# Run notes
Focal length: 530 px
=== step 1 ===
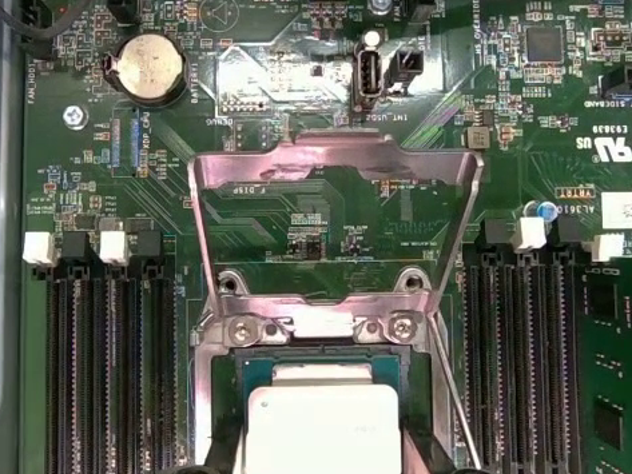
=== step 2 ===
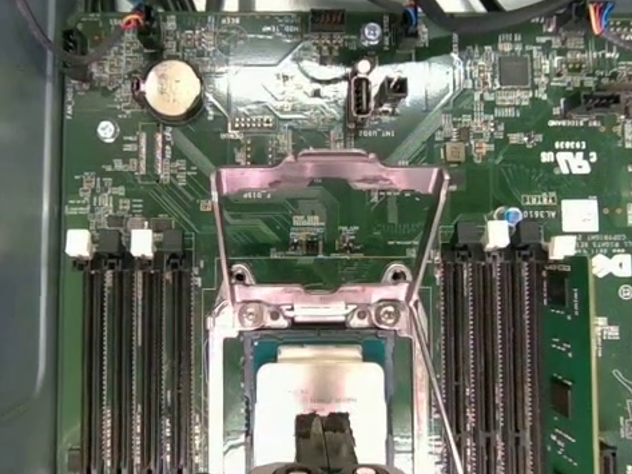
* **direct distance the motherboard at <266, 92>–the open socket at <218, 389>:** 10.5 centimetres.
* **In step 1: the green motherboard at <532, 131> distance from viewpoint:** 16.7 centimetres.
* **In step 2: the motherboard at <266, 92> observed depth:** 18.8 centimetres.
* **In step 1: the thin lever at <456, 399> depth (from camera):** 16.0 centimetres.
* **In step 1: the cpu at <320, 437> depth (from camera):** 14.8 centimetres.
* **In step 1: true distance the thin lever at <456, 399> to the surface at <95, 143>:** 13.3 centimetres.
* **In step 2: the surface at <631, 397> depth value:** 19.3 centimetres.
